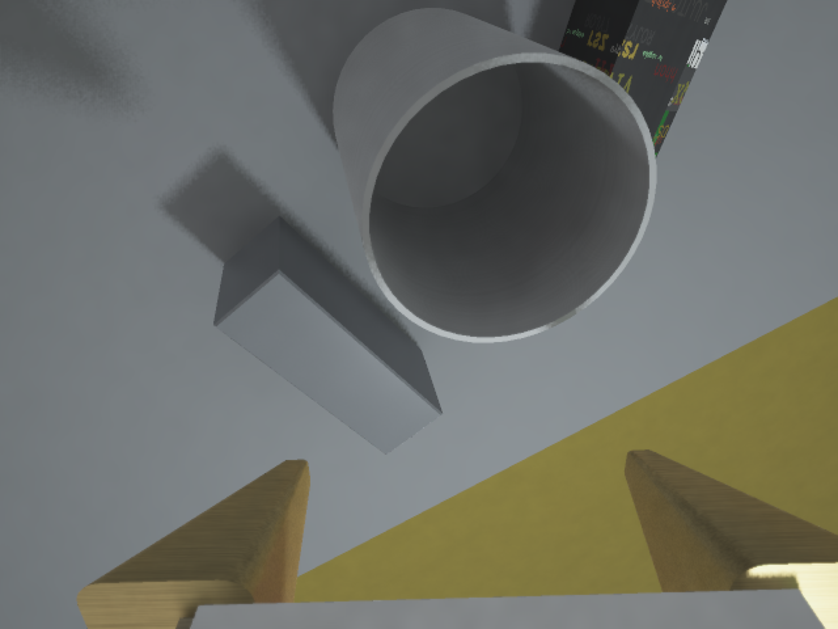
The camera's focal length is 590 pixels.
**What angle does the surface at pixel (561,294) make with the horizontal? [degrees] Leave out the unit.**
90

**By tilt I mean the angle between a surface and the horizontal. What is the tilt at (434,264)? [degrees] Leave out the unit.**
90

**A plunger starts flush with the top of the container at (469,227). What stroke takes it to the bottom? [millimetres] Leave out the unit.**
87

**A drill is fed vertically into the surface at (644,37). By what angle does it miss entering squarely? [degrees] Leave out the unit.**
36

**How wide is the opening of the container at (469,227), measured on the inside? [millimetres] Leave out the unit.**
66

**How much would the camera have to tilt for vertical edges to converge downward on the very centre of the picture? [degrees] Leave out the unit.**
34

